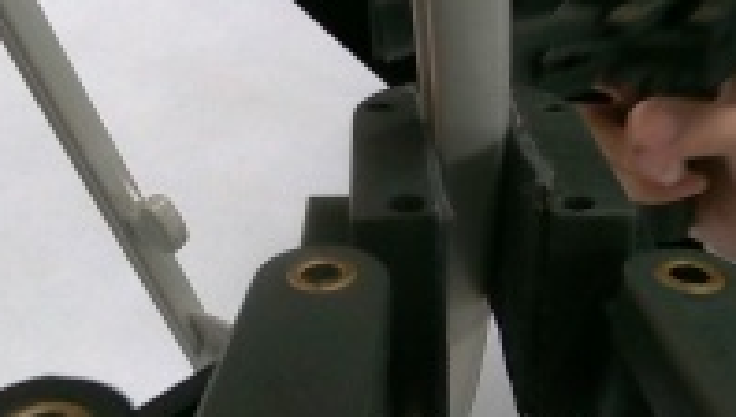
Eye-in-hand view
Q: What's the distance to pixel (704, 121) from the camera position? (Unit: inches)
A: 10.1 in
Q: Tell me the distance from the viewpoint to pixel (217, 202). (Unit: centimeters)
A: 39.1 cm
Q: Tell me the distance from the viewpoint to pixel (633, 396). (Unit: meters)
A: 0.078 m
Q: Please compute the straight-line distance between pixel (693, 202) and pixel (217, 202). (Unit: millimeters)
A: 216 mm
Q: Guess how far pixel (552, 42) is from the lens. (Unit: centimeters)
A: 21.7 cm
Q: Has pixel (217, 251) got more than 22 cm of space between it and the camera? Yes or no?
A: yes
